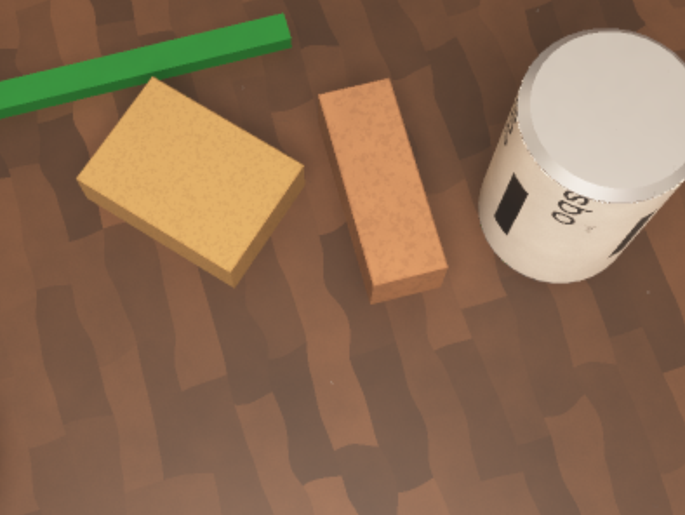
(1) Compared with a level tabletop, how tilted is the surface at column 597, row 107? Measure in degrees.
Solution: 0
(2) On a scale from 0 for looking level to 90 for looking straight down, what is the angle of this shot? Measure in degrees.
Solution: 71
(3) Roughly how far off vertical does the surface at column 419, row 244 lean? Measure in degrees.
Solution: 90
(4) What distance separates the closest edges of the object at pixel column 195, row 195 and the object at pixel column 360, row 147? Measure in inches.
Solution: 0.6
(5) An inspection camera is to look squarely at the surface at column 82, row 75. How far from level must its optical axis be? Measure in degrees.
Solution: 90
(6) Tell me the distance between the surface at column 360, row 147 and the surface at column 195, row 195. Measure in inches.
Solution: 3.1
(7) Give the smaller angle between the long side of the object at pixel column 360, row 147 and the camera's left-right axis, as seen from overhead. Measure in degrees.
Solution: 75
